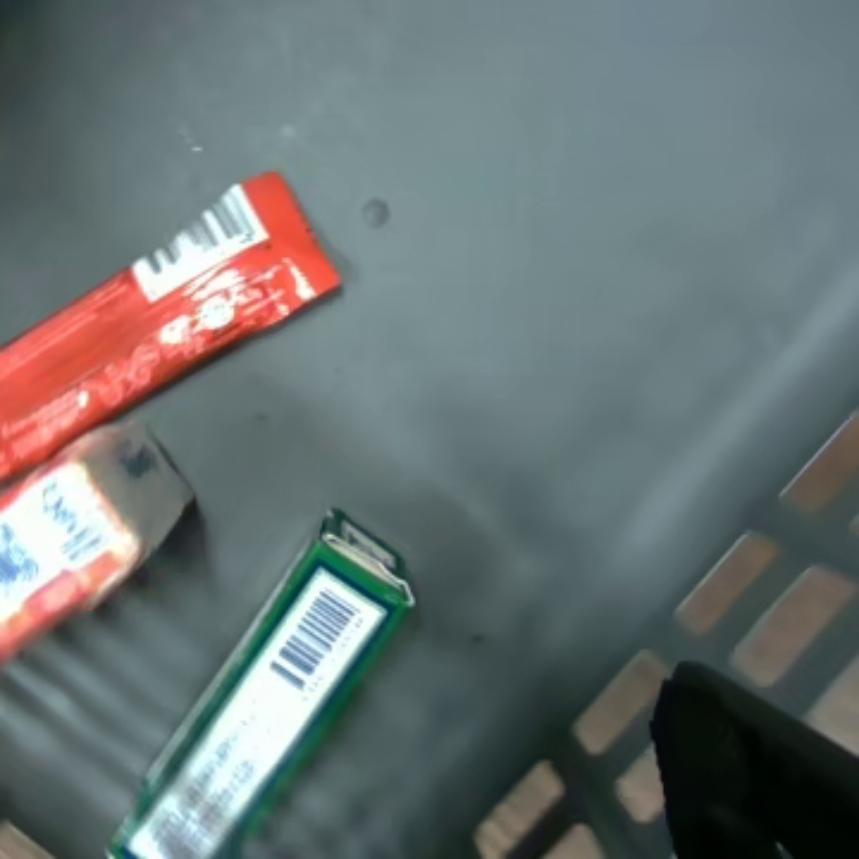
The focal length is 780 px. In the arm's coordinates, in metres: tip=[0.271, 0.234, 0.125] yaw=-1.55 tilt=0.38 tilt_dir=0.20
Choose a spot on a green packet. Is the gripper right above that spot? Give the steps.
Green packet: pixel (263, 712)
Going straight down, the gripper lands at: (336, 558)
Offset right in the picture ≈ -0.016 m
Offset up in the picture ≈ -0.037 m
Picture right, in the arm's axes = (cos(yaw), sin(yaw)) = (cos(-1.55), sin(-1.55)) = (0.021, -1.000)
Picture up, in the arm's axes = (-sin(yaw), cos(yaw)) = (1.000, 0.021)
Move = offset right · picture right + offset up · picture up = -0.016 · (0.021, -1.000) + (-0.037) · (1.000, 0.021) = (-0.037, 0.015) m
Goal = tip + move = (0.271, 0.234) + (-0.037, 0.015) = (0.234, 0.249) m
Distance to move = √((-0.037)² + 0.015²) = 0.040 m
Lined up (within 0.02 m)? 0.040 ≥ 0.02, so no
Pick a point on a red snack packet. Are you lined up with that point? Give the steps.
Red snack packet: pixel (244, 270)
Going straight down, the gripper lands at: (336, 558)
Offset right in the picture ≈ -0.026 m
Offset up in the picture ≈ 0.066 m
Picture right, in the arm's axes = (cos(yaw), sin(yaw)) = (cos(-1.55), sin(-1.55)) = (0.021, -1.000)
Picture up, in the arm's axes = (-sin(yaw), cos(yaw)) = (1.000, 0.021)
Move = offset right · picture right + offset up · picture up = -0.026 · (0.021, -1.000) + 0.066 · (1.000, 0.021) = (0.065, 0.027) m
Goal = tip + move = (0.271, 0.234) + (0.065, 0.027) = (0.336, 0.261) m
Distance to move = √(0.065² + 0.027²) = 0.070 m
Lined up (within 0.02 m)? 0.070 ≥ 0.02, so no
